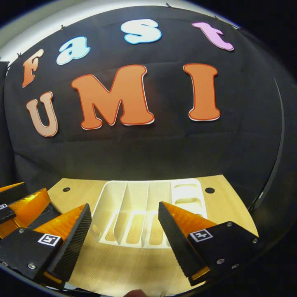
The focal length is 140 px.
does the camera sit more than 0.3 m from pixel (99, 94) yes
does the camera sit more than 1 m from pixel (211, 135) no
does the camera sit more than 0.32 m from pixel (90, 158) yes
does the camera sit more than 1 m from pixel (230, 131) no
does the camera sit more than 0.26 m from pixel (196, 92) yes
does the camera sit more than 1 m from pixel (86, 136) no
